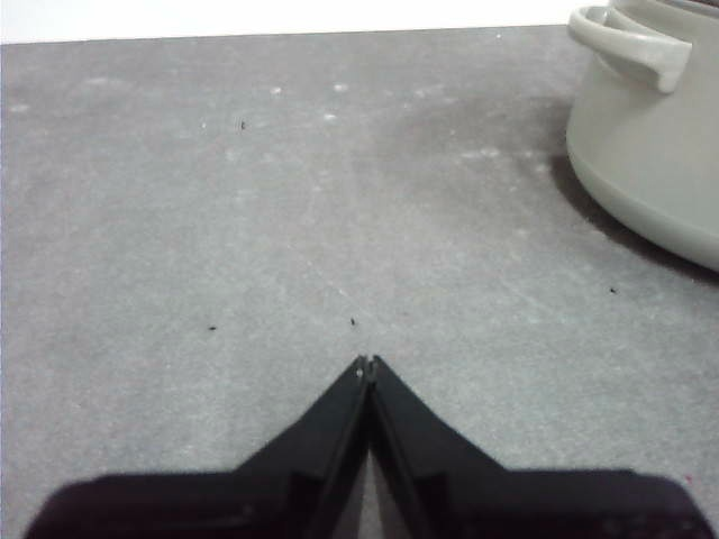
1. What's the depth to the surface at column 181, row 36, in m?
Roughly 0.63 m from the viewpoint.
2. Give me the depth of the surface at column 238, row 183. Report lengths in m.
About 0.37 m from the camera.
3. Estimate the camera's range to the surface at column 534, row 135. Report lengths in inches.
I'd say 17 in.
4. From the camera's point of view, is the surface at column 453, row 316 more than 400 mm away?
No
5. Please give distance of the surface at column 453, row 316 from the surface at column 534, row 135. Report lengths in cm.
23 cm or so.
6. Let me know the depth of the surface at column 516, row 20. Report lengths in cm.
I'd say 69 cm.
